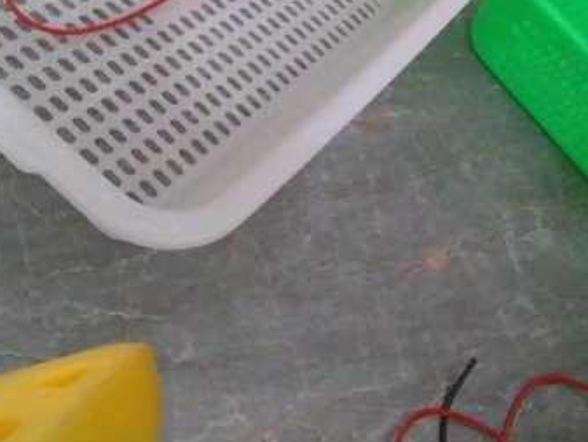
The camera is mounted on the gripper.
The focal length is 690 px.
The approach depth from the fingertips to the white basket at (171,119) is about 266 mm.
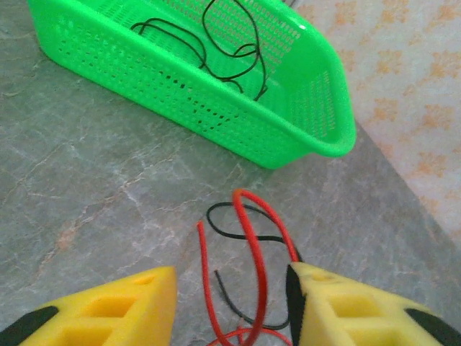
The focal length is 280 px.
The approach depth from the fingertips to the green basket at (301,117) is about 330 mm.
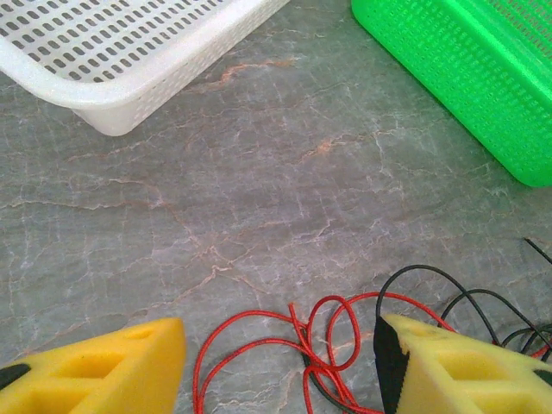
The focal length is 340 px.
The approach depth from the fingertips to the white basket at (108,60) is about 235 mm.
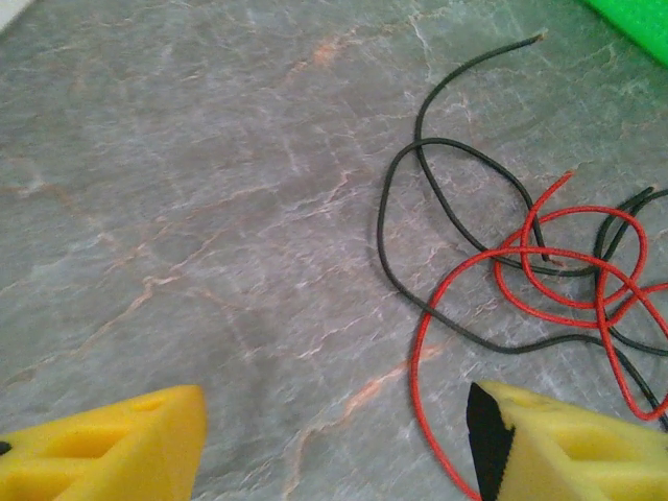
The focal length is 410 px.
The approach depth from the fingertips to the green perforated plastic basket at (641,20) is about 227 mm.
